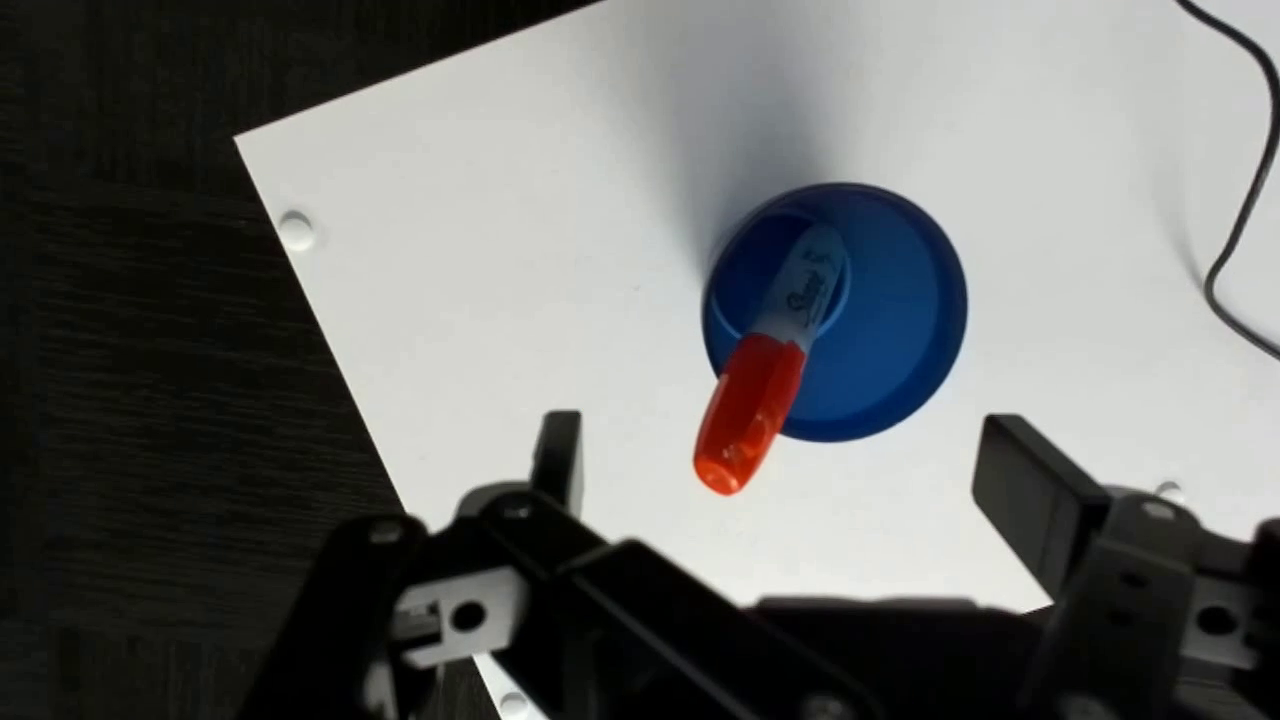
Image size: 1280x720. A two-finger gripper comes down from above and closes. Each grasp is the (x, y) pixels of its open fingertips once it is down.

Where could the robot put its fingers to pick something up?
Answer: [[702, 233], [942, 400]]

